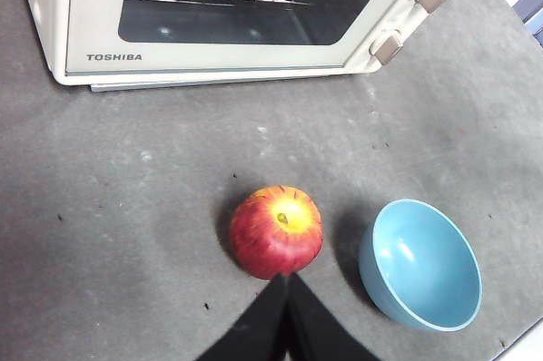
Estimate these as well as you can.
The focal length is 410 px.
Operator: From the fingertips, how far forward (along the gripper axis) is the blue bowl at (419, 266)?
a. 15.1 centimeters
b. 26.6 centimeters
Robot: b
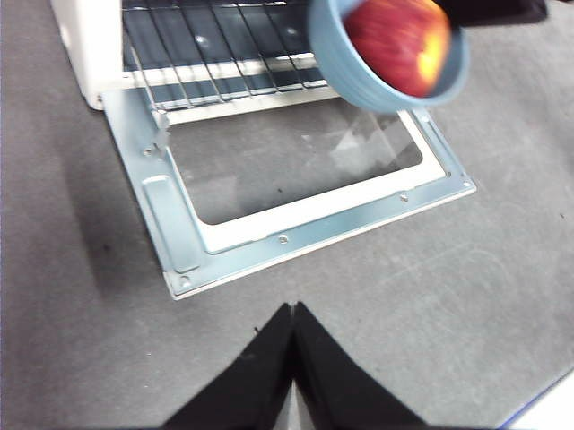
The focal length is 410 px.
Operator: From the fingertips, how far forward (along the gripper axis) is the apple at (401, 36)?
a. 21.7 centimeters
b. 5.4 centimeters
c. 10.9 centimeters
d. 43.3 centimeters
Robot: a
